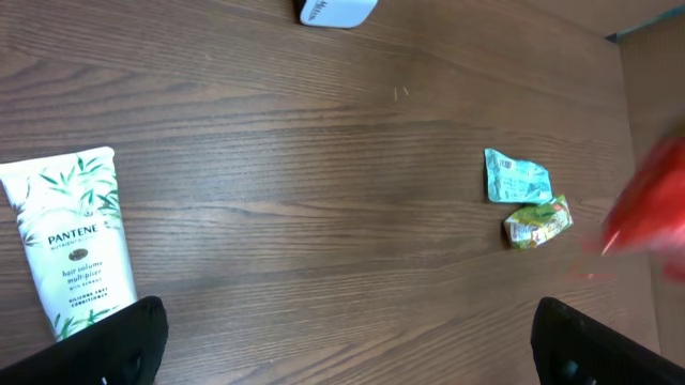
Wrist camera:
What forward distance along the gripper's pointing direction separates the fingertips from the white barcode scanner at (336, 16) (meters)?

0.385 m along the approach axis.

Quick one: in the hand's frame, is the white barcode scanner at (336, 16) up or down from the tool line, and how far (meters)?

You'd move 0.080 m up.

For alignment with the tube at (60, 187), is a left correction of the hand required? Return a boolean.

True

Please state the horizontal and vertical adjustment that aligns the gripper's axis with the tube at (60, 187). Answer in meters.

Move 0.220 m left and 0.041 m down.

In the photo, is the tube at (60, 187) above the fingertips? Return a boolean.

True.

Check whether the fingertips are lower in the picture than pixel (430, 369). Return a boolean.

False.

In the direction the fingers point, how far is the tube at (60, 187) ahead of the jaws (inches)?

The tube at (60, 187): 6.7 in.

